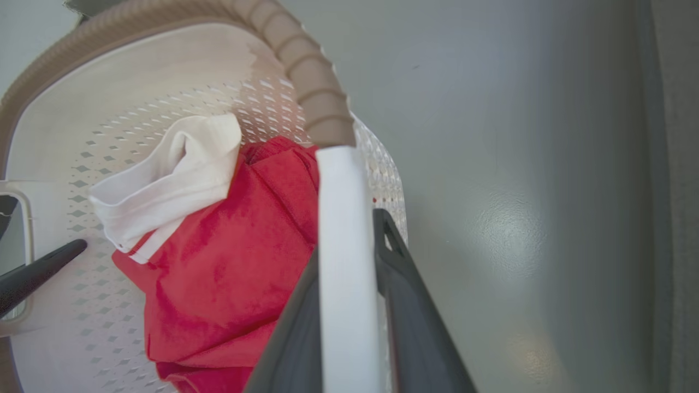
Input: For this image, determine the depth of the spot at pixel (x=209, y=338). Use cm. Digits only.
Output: 15.8
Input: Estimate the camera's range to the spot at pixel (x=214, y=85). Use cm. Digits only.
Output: 14.2
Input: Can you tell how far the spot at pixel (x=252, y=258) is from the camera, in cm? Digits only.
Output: 15.7
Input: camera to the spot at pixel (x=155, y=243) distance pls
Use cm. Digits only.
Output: 15.7
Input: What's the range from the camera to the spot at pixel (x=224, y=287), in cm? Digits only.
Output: 15.8
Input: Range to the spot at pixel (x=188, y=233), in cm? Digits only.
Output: 15.7
